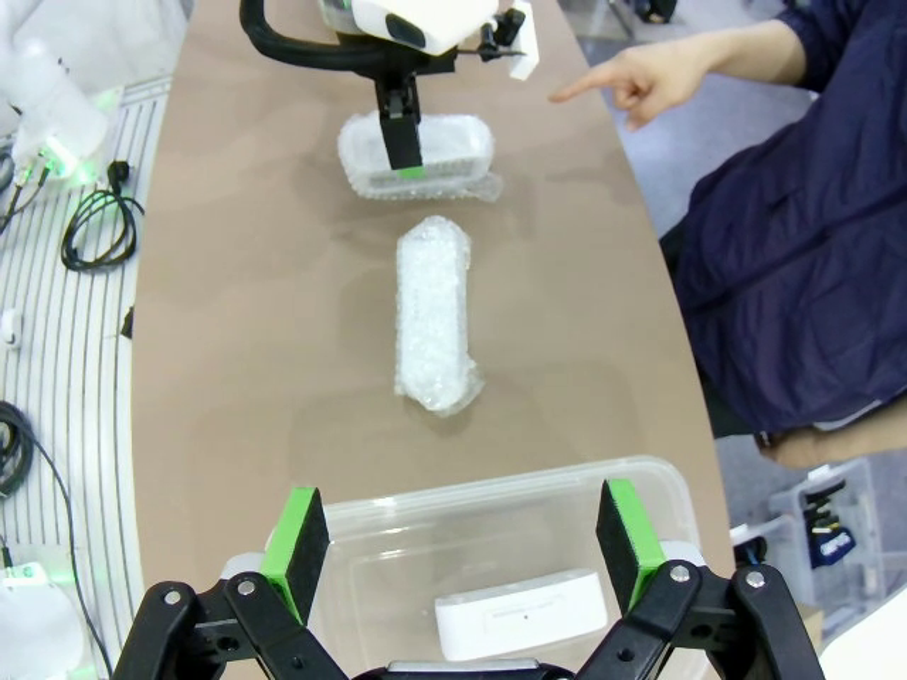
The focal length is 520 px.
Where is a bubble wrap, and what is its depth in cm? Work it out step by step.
Pixel: (435, 369)
Edges: (397, 316), (466, 316)
Span in the image = 466 - 397 = 69 px
True span ~ 5.8 cm
Distance from the camera = focal length * true span / span in the image = 520 * 5.8 / 69 = 43.7 cm
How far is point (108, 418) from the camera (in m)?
0.596
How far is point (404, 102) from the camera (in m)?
0.369
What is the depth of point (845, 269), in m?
0.418
